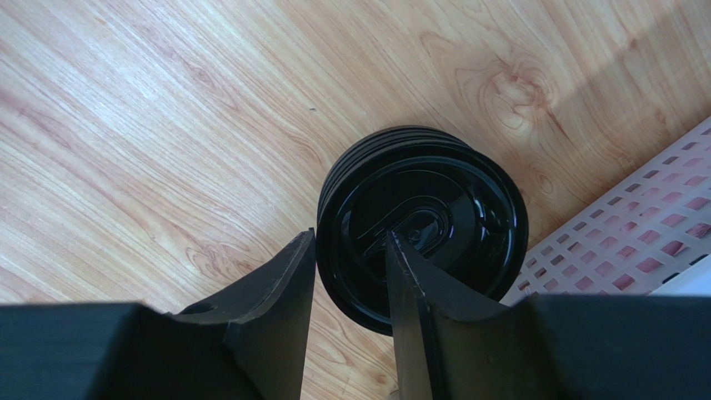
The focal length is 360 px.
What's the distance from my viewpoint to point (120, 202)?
7.8 inches
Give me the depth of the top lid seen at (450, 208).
6.4 inches
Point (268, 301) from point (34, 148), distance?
7.4 inches
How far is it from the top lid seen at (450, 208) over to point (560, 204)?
3.6 inches
